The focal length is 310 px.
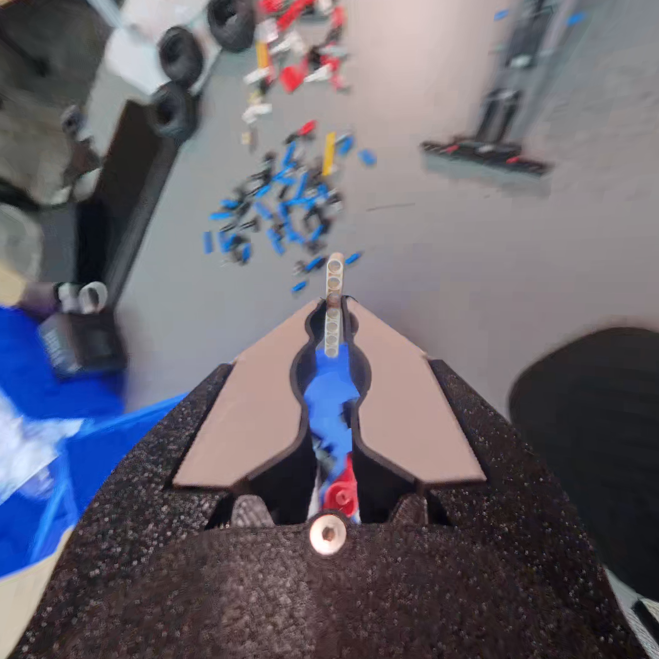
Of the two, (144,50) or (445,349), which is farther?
(144,50)

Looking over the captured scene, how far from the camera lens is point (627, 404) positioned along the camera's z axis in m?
0.206

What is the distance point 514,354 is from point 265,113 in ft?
1.123

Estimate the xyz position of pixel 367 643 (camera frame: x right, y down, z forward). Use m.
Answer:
(0.005, 0.041, 0.040)

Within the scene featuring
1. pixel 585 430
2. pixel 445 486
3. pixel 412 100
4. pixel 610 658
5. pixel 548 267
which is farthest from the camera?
pixel 412 100

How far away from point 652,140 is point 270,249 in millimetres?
322

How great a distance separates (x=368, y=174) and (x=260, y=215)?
119mm

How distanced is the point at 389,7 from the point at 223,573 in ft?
1.379

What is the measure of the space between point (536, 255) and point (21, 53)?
2337 millimetres

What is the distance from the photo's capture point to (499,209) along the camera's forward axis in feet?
0.837

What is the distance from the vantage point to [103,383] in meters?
0.410

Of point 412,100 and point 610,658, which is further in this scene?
point 412,100

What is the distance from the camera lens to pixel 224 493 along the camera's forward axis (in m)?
0.062

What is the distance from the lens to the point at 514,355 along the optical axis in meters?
0.249

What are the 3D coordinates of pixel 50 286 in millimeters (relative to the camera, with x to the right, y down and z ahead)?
(-385, -59, 450)

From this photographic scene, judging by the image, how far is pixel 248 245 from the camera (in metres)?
0.340

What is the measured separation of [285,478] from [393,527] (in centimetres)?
2.6

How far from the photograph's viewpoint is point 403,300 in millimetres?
282

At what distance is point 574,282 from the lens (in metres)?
0.235

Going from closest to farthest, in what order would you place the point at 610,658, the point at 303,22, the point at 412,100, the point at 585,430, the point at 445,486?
1. the point at 610,658
2. the point at 445,486
3. the point at 585,430
4. the point at 412,100
5. the point at 303,22

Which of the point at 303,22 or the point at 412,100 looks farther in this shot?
the point at 303,22

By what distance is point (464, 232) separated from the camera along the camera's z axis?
264 mm

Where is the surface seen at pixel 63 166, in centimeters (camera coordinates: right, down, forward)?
(-122.9, -75.9, 152.1)
